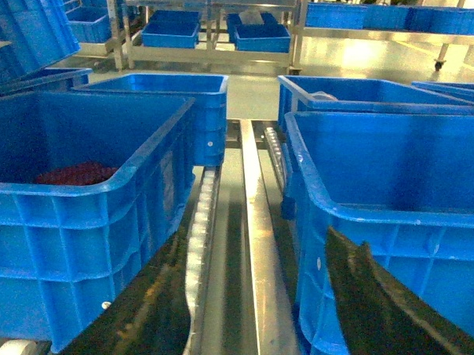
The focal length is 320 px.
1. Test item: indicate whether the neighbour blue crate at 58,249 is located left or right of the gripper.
left
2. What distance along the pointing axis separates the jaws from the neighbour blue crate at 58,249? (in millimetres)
~97 mm
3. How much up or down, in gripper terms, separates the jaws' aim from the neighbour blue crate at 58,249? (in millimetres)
96 mm down
